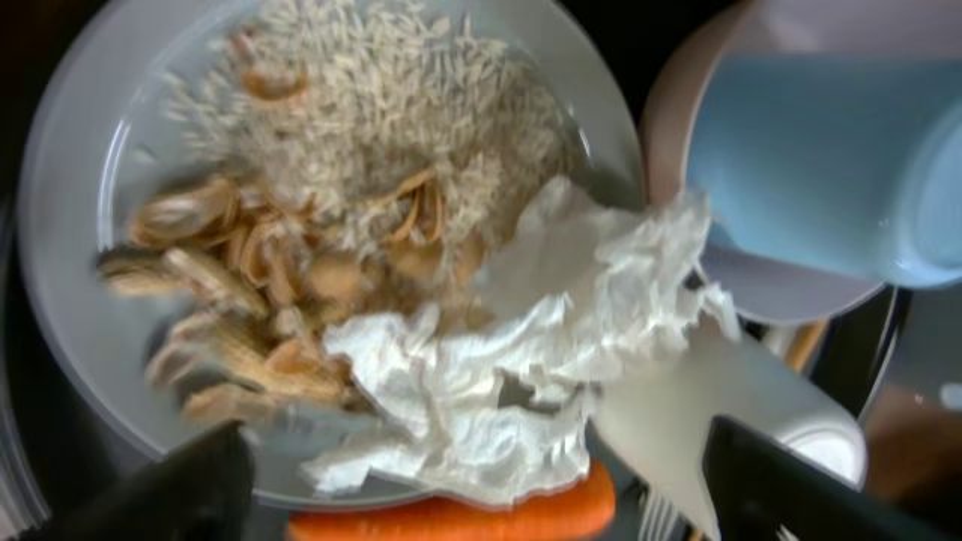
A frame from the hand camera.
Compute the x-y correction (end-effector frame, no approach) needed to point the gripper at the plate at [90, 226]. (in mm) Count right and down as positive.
[-113, -22]
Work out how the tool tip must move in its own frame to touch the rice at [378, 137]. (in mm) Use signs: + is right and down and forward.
[-32, -43, 82]
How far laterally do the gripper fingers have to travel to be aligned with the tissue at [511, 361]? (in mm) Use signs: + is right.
10
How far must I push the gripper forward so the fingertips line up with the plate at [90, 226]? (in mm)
61
